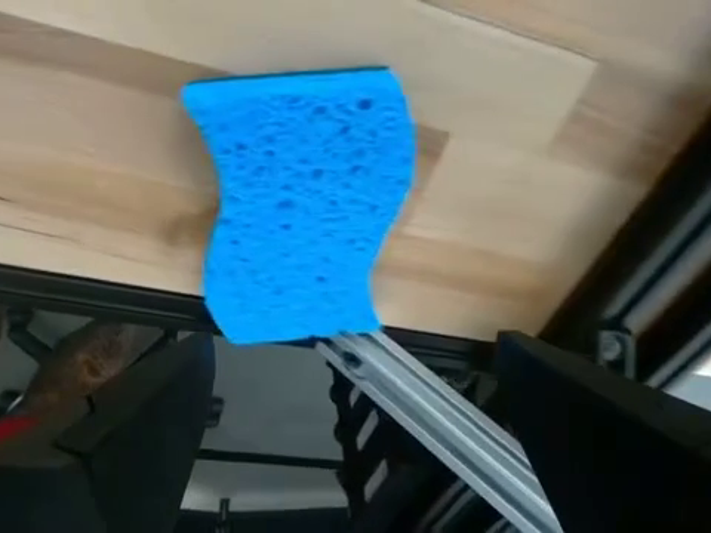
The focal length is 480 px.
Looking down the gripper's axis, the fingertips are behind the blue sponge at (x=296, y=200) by 7 cm.
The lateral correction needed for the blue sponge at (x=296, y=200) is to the left.
